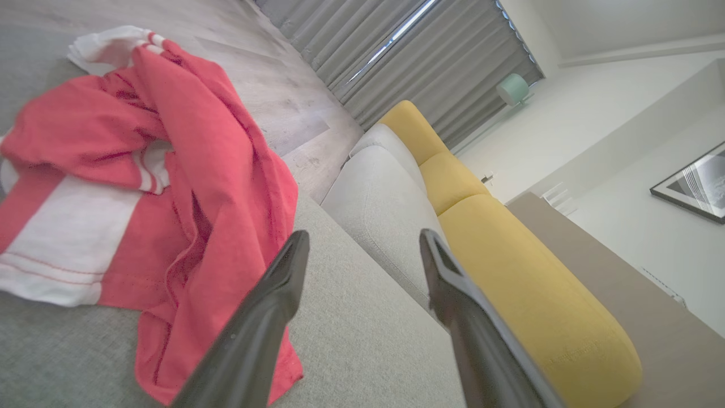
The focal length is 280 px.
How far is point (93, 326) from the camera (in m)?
0.134
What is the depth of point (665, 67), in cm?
172.7
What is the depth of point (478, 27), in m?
3.047
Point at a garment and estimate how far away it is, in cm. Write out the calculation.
Location: (170, 170)
Endpoints: (61, 305), (225, 73)
Size in the image = √((225 − 61)² + (305 − 73)²) = 284 px
Actual size ≈ 16.2 cm
Distance from the camera = focal length × actual size ÷ size in the image = 280 × 16.2 ÷ 284 = 16.0 cm
